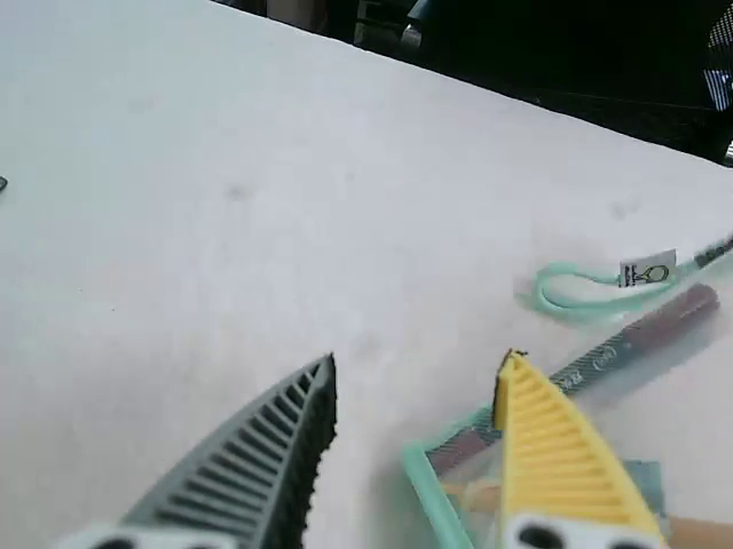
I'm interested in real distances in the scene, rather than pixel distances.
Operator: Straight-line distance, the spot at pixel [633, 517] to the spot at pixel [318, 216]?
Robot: 9.6 in.
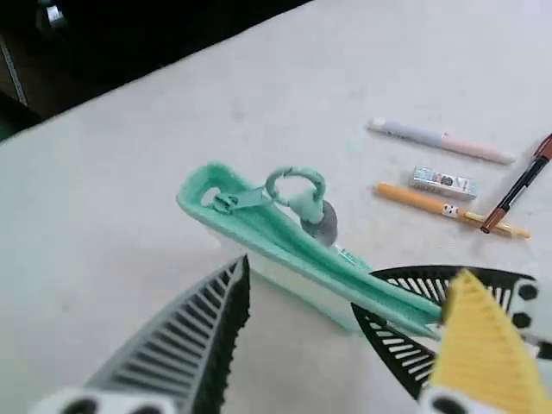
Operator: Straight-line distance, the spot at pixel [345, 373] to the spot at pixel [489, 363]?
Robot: 10.7 in.
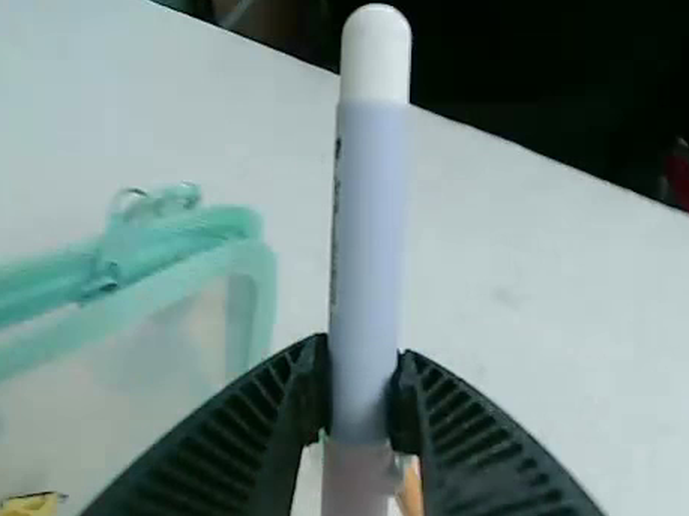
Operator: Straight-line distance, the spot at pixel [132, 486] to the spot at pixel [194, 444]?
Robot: 0.4 in.
